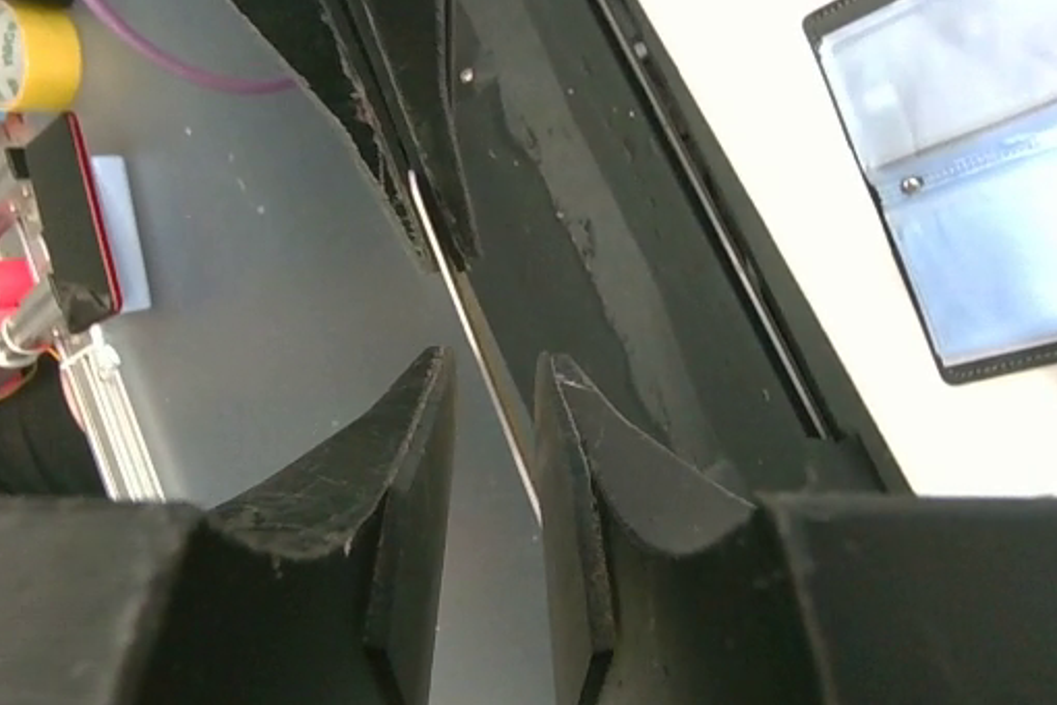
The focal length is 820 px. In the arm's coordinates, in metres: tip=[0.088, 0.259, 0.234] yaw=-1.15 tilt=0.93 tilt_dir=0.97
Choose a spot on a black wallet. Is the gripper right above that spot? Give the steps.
Black wallet: pixel (1010, 142)
Going straight down, the gripper lands at: (823, 255)
Gap right in the image ≈ 0.066 m
Gap up in the image ≈ 0.046 m
Image right, in the arm's axes = (cos(yaw), sin(yaw)) = (cos(-1.15), sin(-1.15)) = (0.408, -0.913)
Image up, in the arm's axes = (-sin(yaw), cos(yaw)) = (0.913, 0.408)
Move = gap right × image right + gap up × image up = 0.066 × (0.408, -0.913) + 0.046 × (0.913, 0.408) = (0.069, -0.041) m
New position = tip + move = (0.088, 0.259) + (0.069, -0.041) = (0.157, 0.218) m
Length of the move = √(0.069² + (-0.041)²) = 0.080 m
Lined up (within 0.02 m)? 0.080 ≥ 0.02, so no
